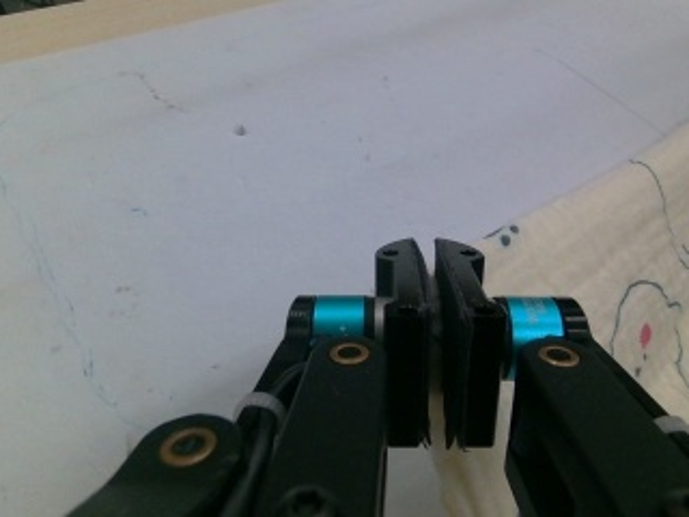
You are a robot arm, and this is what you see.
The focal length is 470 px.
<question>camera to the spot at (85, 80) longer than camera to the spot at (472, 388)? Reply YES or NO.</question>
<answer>YES.</answer>
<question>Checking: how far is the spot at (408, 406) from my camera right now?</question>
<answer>3.2 in.</answer>
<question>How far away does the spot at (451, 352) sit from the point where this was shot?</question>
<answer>3.4 in.</answer>
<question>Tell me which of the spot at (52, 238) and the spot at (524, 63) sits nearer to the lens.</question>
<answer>The spot at (52, 238).</answer>
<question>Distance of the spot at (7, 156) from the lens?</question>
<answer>7.8 in.</answer>
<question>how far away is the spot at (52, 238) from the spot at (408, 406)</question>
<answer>6.0 in.</answer>
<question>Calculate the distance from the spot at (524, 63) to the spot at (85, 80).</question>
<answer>9.2 in.</answer>
